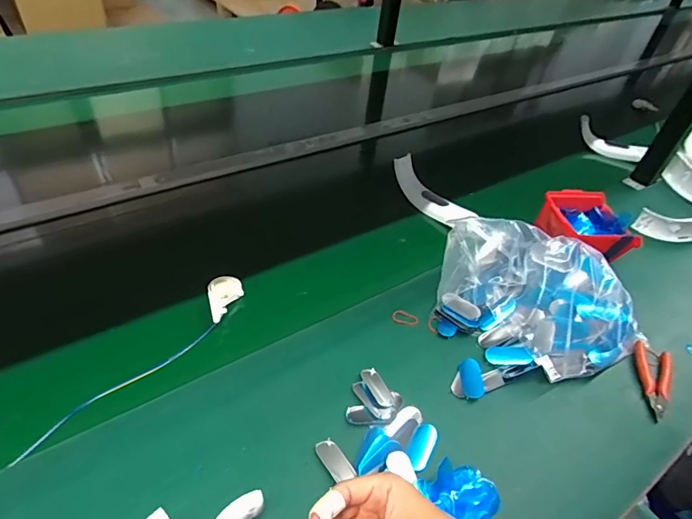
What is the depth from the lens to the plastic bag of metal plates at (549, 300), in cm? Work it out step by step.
Edges: (445, 241), (635, 343)
True size across the line of sight: about 28.8 cm
Size in pixels = sqrt((635 - 445)^2 + (343 - 241)^2) = 216 px
Focal length: about 440 px
Depth = focal length * true size / size in pixels = 440 * 28.8 / 216 = 58.7 cm
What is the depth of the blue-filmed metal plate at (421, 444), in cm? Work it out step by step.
Edges: (433, 425), (414, 469)
True size across the line of sight: about 5.3 cm
Size in pixels = sqrt((433 - 414)^2 + (469 - 425)^2) = 48 px
Depth = focal length * true size / size in pixels = 440 * 5.3 / 48 = 48.6 cm
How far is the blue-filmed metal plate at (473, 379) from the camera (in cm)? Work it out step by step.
Edges: (466, 358), (476, 399)
True size across the line of sight: about 5.3 cm
Size in pixels = sqrt((476 - 466)^2 + (399 - 358)^2) = 42 px
Depth = focal length * true size / size in pixels = 440 * 5.3 / 42 = 55.5 cm
